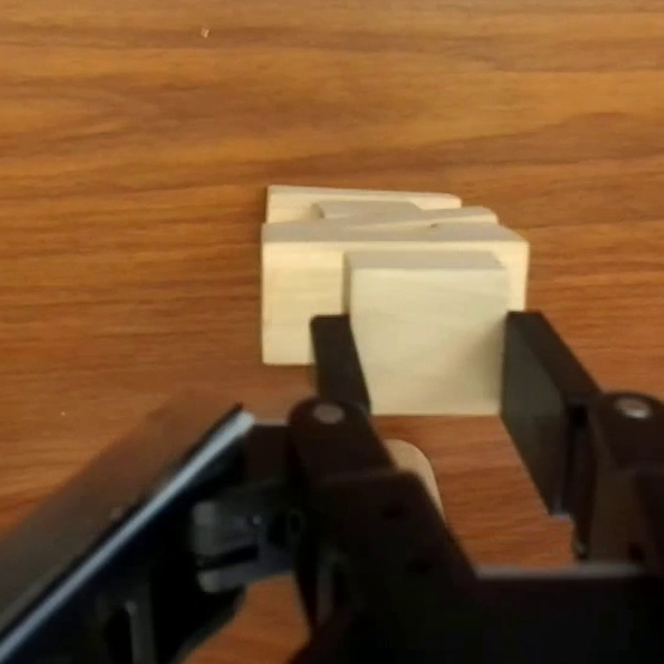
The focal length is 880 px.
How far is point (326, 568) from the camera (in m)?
0.102
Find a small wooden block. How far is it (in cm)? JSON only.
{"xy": [427, 295], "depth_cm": 17.5}
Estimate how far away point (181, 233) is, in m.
0.296
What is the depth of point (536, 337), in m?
0.156
